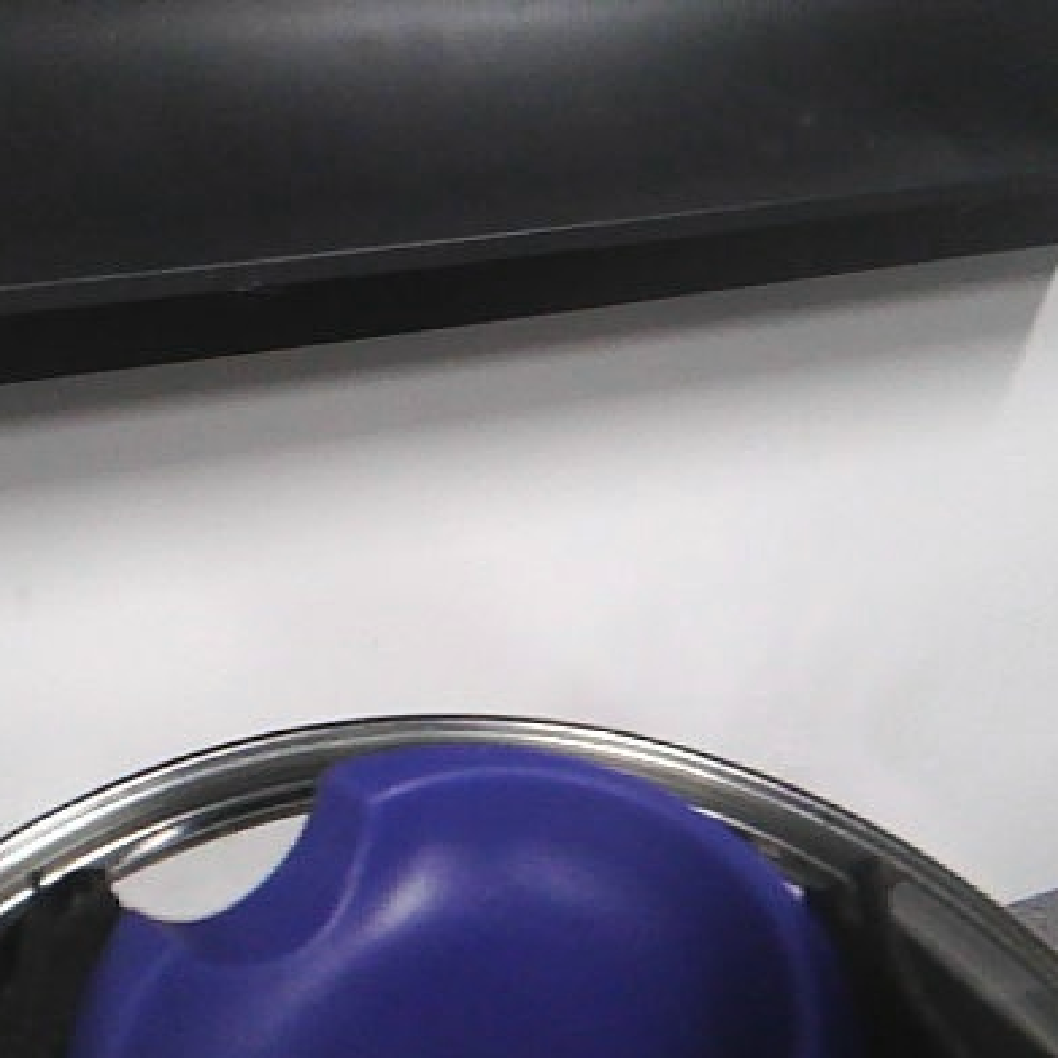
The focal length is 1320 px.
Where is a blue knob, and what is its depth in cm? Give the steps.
Pixel: (514, 1040)
Edge pixels: (79, 1021), (848, 1021)
Span in pixels = 848 - 79 = 769 px
True span ~ 5.5 cm
Depth = focal length * true span / span in pixels = 1320 * 5.5 / 769 = 9.4 cm
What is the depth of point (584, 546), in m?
0.46
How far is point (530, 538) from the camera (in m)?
0.45
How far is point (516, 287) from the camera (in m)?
0.34
